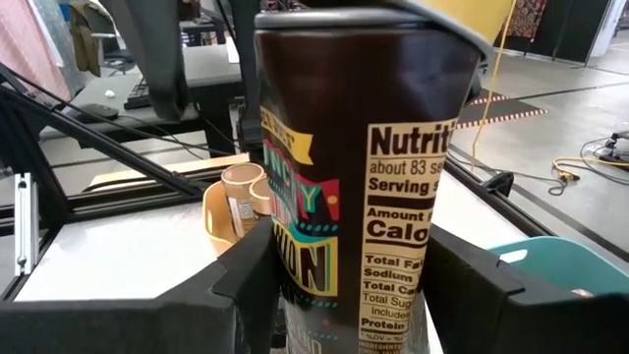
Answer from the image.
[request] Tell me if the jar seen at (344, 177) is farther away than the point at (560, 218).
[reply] No.
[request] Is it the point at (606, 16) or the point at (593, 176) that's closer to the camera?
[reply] The point at (593, 176).
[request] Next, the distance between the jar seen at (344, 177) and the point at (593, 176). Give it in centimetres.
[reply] About 293.3 cm.
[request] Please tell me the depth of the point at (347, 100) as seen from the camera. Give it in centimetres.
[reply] About 6.1 cm.
